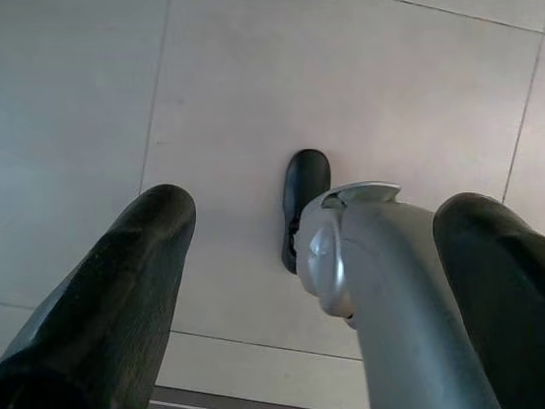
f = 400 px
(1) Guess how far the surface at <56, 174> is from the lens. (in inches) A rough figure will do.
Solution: 24 in
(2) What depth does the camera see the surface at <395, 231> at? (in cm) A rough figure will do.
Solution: 19 cm
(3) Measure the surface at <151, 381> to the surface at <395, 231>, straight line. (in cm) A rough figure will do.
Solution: 14 cm
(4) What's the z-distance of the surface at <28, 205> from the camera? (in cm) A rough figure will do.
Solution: 61 cm
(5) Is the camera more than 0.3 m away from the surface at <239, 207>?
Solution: yes
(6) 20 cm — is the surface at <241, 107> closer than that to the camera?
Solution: no
